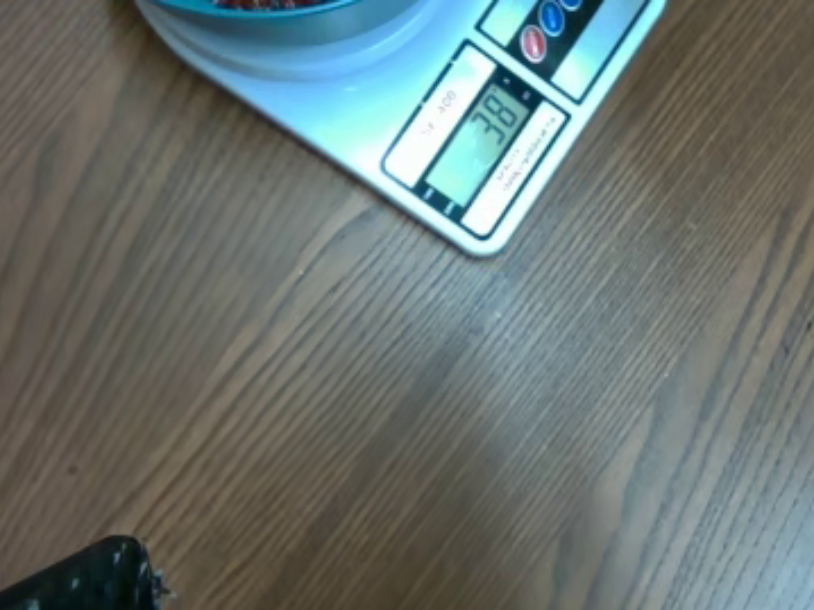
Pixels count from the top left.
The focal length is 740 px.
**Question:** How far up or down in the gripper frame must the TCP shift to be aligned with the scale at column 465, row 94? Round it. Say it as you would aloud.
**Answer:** Up two centimetres

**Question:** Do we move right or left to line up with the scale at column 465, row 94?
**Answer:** Left

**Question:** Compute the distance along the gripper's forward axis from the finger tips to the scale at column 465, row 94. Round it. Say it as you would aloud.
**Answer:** Twenty-five centimetres

